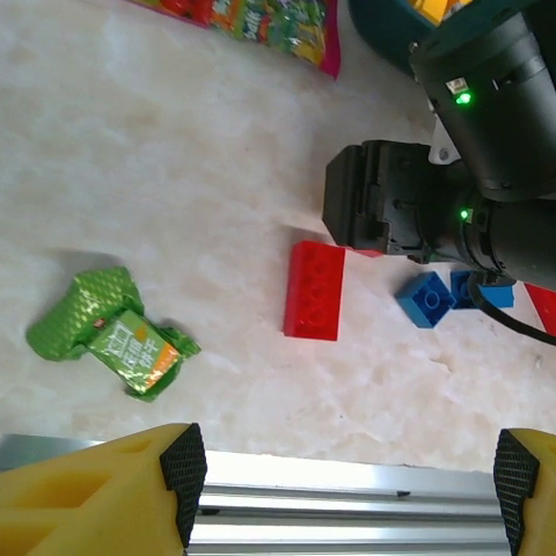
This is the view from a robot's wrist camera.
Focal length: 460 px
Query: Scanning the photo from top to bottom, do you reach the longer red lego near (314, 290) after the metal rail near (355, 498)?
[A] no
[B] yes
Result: A
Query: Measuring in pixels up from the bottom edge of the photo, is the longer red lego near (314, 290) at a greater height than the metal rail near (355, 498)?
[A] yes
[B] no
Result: A
